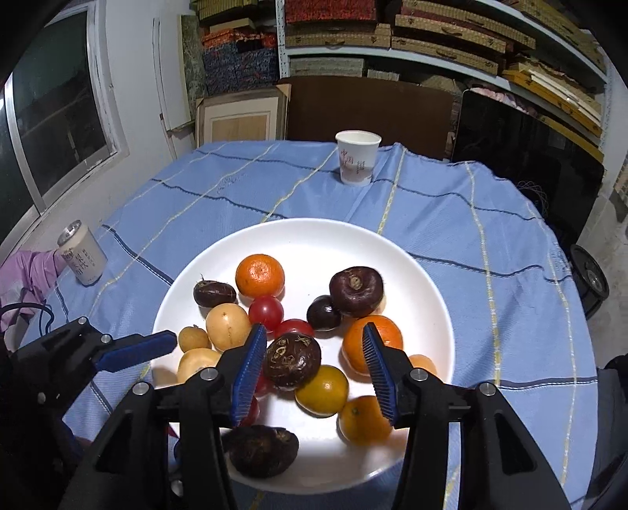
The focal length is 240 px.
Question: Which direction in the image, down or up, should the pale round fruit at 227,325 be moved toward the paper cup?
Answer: Up.

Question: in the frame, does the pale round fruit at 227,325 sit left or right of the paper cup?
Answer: Left.

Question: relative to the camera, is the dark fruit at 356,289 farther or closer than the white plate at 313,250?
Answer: Closer.

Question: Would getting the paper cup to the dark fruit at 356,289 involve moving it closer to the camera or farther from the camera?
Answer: Closer.

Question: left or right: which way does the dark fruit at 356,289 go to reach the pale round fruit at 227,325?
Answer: Left.

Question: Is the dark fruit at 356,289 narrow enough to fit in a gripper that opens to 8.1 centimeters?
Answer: Yes.

